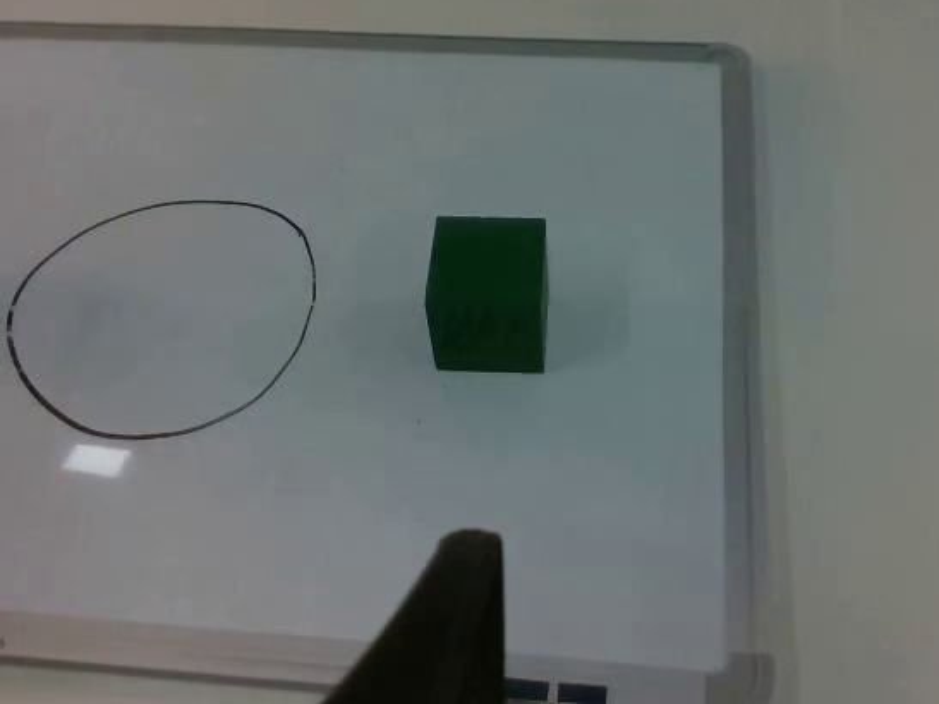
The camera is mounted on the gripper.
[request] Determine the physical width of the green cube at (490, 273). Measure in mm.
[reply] 50 millimetres.
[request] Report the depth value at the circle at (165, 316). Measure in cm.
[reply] 49.8 centimetres.
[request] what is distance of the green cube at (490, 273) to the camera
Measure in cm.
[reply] 43.6 centimetres.
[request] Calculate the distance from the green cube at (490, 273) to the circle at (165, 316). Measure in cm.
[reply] 16.9 centimetres.
